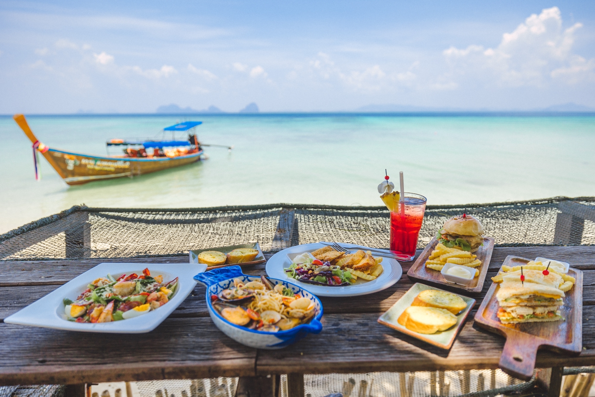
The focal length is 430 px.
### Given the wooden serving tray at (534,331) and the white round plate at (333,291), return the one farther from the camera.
white round plate

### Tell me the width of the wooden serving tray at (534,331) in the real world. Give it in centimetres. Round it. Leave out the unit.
16

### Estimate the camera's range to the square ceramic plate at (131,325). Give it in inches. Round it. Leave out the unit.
26

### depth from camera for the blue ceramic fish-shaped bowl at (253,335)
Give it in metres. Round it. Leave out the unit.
0.64

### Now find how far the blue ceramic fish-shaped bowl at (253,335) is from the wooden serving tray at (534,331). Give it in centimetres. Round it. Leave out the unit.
45

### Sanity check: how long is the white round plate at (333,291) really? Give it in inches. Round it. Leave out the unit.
10

